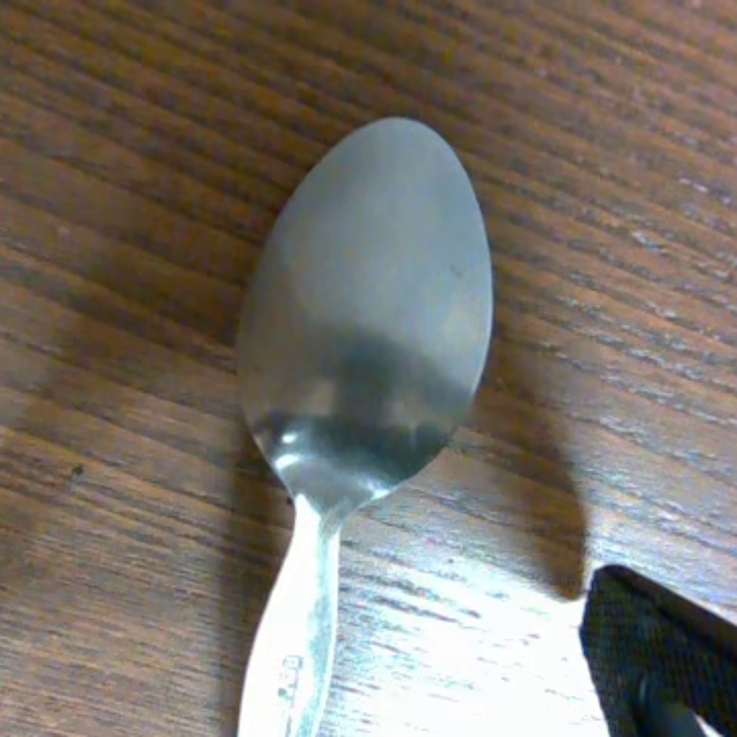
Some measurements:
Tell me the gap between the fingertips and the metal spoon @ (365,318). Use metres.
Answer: 0.046 metres
